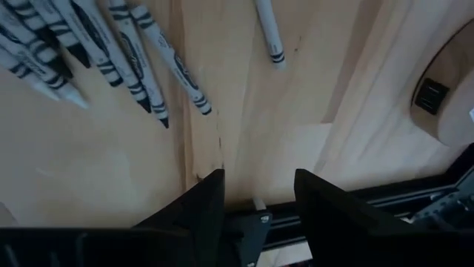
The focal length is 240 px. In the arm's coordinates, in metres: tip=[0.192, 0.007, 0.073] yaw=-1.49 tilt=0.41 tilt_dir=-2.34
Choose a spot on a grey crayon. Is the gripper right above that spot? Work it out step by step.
Grey crayon: pixel (141, 14)
Where the gripper would land: (221, 89)
Gap right in the picture ~ -0.043 m
Gap up in the picture ~ 0.054 m
Picture right, in the arm's axes = (cos(yaw), sin(yaw)) = (cos(-1.49), sin(-1.49)) = (0.081, -0.997)
Picture up, in the arm's axes = (-sin(yaw), cos(yaw)) = (0.997, 0.081)
Move = gap right * picture right + gap up * picture up = -0.043 * (0.081, -0.997) + 0.054 * (0.997, 0.081) = (0.050, 0.047) m
New position = tip + move = (0.192, 0.007) + (0.050, 0.047) = (0.242, 0.054) m
Distance to move = sqrt(0.050**2 + 0.047**2) = 0.069 m
Lined up (within 0.02 m)? 0.069 >= 0.02, so no
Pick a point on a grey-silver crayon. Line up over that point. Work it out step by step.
Grey-silver crayon: pixel (43, 52)
Where the gripper would land: (221, 89)
Gap right in the picture ~ -0.095 m
Gap up in the picture ~ 0.039 m
Picture right, in the arm's axes = (cos(yaw), sin(yaw)) = (cos(-1.49), sin(-1.49)) = (0.081, -0.997)
Picture up, in the arm's axes = (-sin(yaw), cos(yaw)) = (0.997, 0.081)
Move = gap right * picture right + gap up * picture up = -0.095 * (0.081, -0.997) + 0.039 * (0.997, 0.081) = (0.031, 0.098) m
New position = tip + move = (0.192, 0.007) + (0.031, 0.098) = (0.223, 0.105) m
Distance to move = sqrt(0.031**2 + 0.098**2) = 0.103 m
Lined up to begin with (within 0.02 m)? 0.103 >= 0.02, so no
